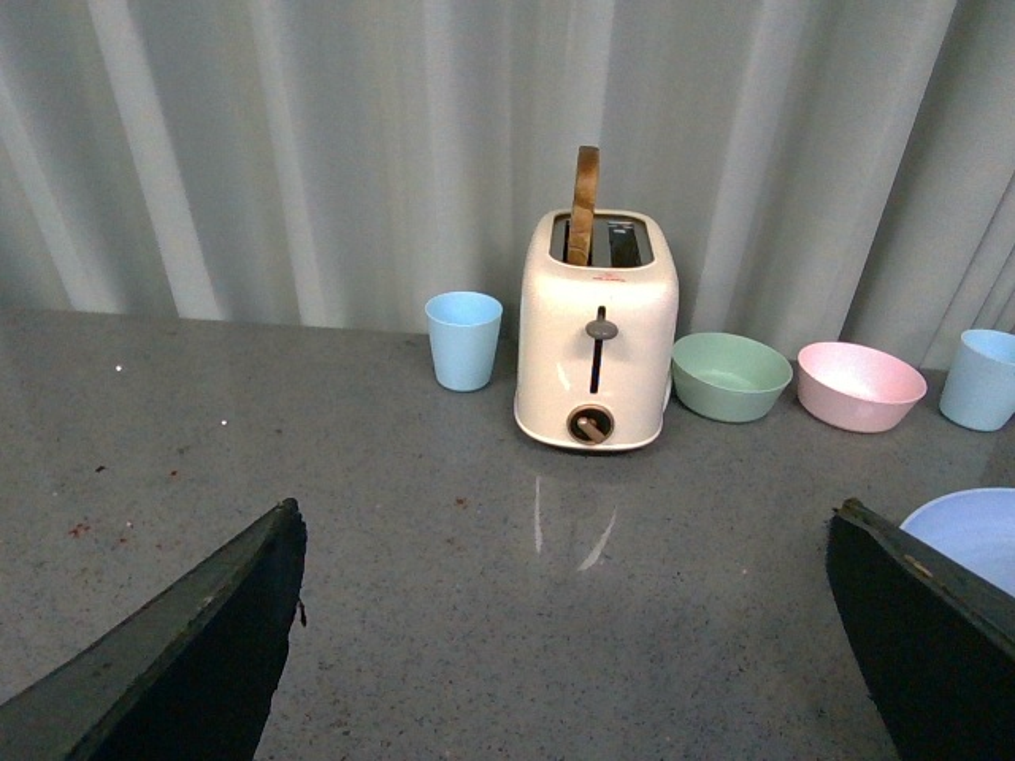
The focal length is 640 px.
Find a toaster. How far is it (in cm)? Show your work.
Pixel: (597, 324)
Endpoints: (520, 325), (672, 334)
Size in pixels = √((672 - 520)² + (334 - 325)²) = 152 px
True size ≈ 12.4 cm
Distance = focal length · true size / size in pixels = 640 · 12.4 / 152 = 52.2 cm
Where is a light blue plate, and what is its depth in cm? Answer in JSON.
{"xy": [968, 523], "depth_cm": 41.6}
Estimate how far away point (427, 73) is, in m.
0.60
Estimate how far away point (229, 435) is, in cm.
58.7
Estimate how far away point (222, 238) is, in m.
0.74
